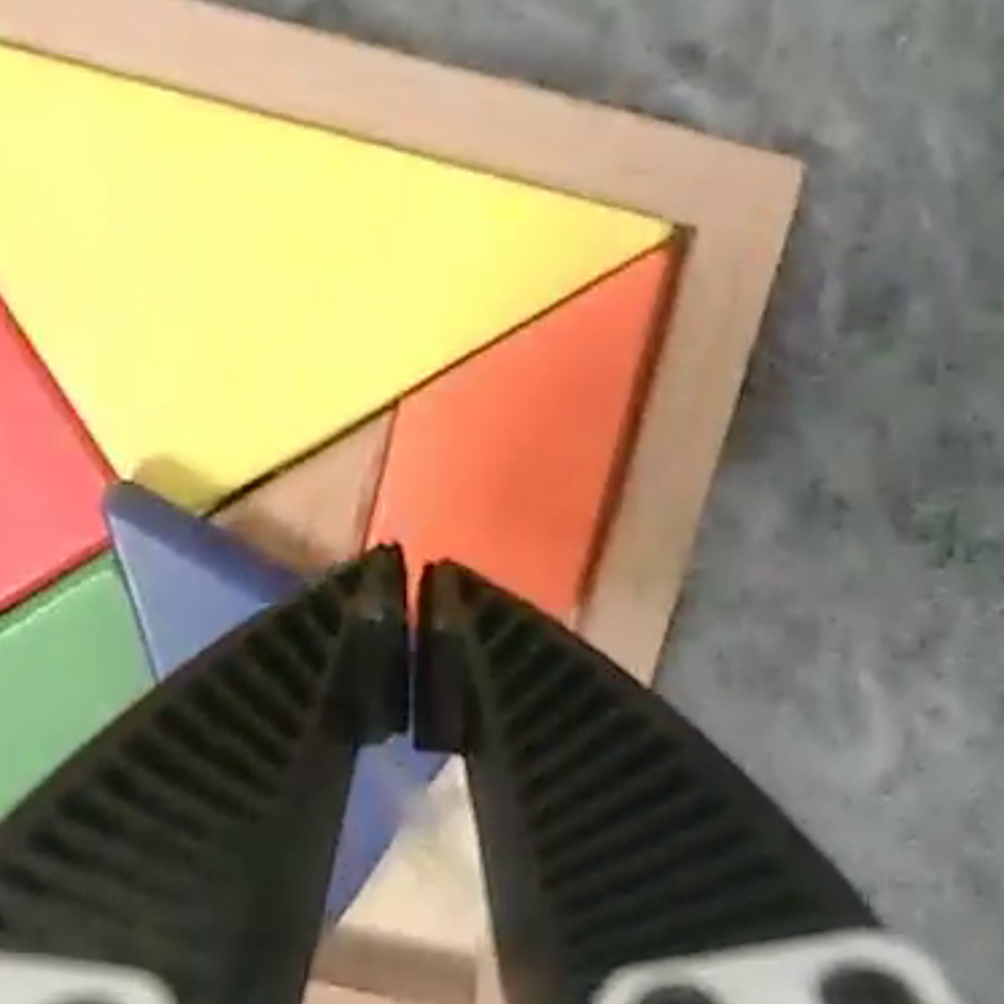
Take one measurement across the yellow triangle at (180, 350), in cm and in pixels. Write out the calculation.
True size ~ 4.4 cm
Opposite edges: (146, 481), (245, 111)
Size in the image = sqrt((245 - 146)**2 + (481 - 111)**2) = 383 px
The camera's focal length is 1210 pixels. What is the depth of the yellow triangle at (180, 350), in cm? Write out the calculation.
Depth = focal length * true size / size in the image = 1210 * 4.4 / 383 = 13.9 cm
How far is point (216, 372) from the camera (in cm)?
14.0
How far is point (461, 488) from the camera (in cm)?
14.2
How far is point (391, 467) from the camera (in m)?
0.142
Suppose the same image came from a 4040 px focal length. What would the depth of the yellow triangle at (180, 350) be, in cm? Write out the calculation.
Depth = focal length * true size / size in the image = 4040 * 4.4 / 383 = 46.4 cm
